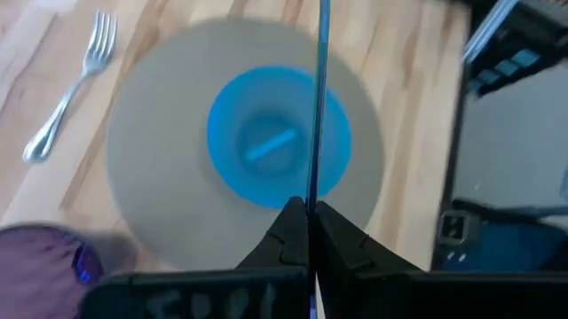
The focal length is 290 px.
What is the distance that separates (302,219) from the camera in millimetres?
86

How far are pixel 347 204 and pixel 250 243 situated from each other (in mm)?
146

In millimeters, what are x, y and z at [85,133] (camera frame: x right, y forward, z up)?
(-241, 342, 35)

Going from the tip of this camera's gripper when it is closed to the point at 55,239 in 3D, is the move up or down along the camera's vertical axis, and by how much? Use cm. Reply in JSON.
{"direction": "down", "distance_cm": 3.4}

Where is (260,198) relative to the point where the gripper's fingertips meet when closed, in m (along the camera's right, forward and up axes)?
(-0.040, 0.217, -0.022)

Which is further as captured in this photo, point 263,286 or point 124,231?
point 124,231

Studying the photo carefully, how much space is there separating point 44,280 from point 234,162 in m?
0.210

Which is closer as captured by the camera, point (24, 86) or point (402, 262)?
point (402, 262)

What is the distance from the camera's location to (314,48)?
44.2cm

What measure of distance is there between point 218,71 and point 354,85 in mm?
206

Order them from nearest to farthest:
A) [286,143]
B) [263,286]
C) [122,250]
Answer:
[263,286]
[122,250]
[286,143]

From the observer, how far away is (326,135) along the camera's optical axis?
0.373 metres

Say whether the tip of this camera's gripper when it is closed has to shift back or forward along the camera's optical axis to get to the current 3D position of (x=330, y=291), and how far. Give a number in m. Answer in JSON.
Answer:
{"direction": "back", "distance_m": 0.032}

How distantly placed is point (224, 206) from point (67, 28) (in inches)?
11.72

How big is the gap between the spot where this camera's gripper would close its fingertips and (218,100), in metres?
0.245

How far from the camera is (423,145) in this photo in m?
0.465

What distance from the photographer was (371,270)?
0.059 meters

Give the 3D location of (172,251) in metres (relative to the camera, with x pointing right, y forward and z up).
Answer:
(-0.137, 0.344, -0.107)

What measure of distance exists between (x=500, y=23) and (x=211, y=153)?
21.51 inches

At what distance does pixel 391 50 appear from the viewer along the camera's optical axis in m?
0.482

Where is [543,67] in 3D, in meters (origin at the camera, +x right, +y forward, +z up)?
(0.548, 0.607, 0.201)

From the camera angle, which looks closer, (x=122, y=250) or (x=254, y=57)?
(x=122, y=250)

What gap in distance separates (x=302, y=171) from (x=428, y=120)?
9.57 inches

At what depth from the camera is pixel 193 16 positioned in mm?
402

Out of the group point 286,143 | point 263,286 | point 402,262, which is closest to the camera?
point 263,286

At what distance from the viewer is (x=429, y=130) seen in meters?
0.473

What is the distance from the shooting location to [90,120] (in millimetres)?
345
